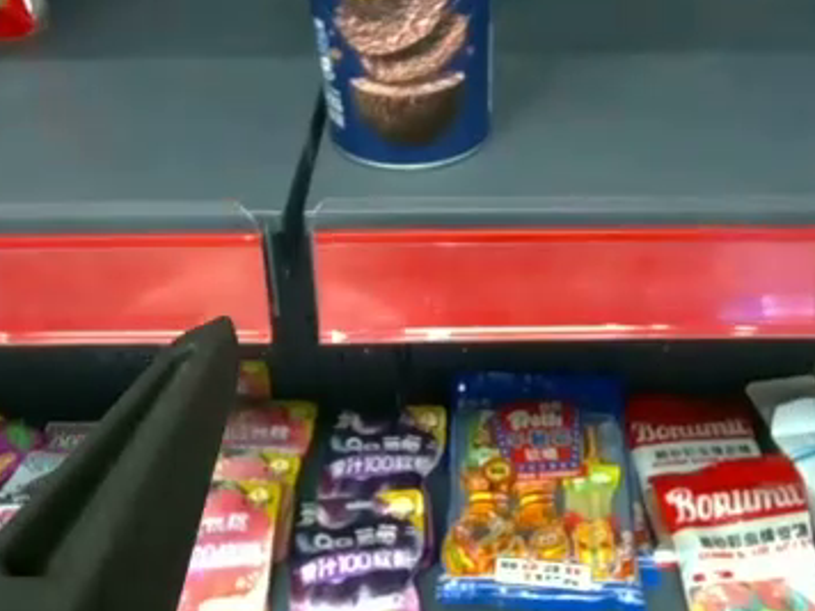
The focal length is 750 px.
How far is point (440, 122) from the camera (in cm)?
27.4
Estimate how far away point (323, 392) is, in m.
0.734
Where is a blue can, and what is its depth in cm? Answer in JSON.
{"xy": [399, 8], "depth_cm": 24.5}
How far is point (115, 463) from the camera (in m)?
0.092
